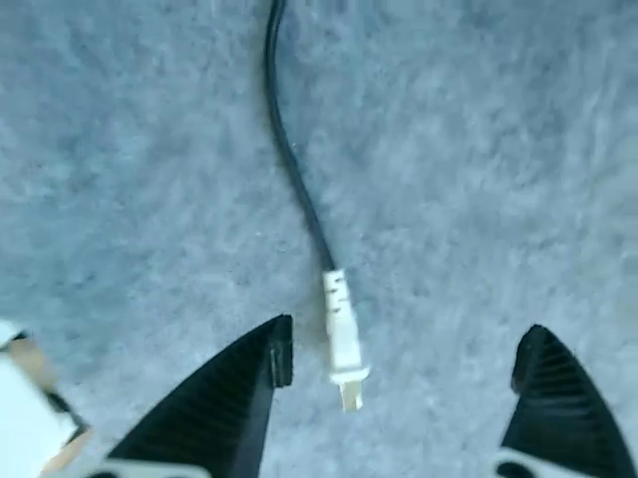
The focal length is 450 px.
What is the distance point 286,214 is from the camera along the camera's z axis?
15.6 cm

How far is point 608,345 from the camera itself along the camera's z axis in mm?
176

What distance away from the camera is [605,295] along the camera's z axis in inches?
6.52

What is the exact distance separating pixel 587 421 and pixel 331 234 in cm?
9.5

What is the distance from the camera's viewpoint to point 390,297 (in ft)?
0.56

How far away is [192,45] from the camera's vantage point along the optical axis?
0.443 feet

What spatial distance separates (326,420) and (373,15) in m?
0.16

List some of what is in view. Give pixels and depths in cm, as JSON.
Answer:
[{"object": "loose white plug", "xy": [343, 338], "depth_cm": 16.7}]

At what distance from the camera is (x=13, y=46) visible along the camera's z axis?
13.7 centimetres

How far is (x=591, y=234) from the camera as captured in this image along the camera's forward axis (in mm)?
156

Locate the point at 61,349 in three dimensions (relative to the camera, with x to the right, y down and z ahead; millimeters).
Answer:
(-110, 44, 184)

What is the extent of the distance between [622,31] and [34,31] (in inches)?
6.82

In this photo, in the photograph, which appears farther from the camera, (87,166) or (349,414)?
(349,414)

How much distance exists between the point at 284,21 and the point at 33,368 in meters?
0.15

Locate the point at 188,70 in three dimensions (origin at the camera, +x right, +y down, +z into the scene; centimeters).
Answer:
(-4.3, -5.2, 13.8)

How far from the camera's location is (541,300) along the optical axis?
6.59 inches

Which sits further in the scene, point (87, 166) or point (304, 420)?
point (304, 420)

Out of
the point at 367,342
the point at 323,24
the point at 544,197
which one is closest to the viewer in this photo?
the point at 323,24
